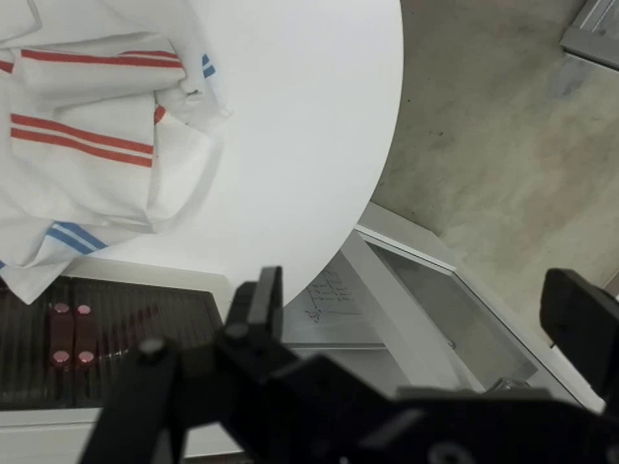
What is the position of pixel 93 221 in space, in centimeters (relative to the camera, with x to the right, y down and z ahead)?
(-25.6, -1.3, 56.6)

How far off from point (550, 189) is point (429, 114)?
92.7cm

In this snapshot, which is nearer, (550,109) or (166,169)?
(166,169)

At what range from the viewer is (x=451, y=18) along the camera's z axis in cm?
149.8

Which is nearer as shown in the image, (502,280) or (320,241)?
(320,241)

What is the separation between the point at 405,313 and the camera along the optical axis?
3.323ft

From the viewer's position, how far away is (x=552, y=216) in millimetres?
2368

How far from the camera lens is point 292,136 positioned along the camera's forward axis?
0.687m

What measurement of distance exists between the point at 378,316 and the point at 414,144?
0.951m

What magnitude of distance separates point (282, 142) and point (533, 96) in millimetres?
1501

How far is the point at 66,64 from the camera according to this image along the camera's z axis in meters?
0.434

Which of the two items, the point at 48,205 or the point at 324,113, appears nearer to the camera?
the point at 48,205

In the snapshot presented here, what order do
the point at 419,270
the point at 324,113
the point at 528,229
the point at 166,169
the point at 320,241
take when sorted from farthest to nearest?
1. the point at 528,229
2. the point at 419,270
3. the point at 320,241
4. the point at 324,113
5. the point at 166,169

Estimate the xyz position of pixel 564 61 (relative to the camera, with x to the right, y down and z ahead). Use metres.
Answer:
(0.969, -0.648, 1.777)

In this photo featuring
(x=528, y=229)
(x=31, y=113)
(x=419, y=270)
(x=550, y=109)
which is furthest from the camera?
(x=528, y=229)

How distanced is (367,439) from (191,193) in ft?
1.833

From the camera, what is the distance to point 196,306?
700mm

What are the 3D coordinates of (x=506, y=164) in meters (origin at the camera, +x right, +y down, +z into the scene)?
(0.837, -0.286, 1.991)

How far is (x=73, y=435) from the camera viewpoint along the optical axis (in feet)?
1.476

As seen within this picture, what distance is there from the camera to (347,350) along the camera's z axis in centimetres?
125.2

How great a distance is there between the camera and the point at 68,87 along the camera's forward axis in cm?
44.5

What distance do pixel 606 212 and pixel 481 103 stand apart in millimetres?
1333

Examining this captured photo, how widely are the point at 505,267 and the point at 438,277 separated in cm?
101.1
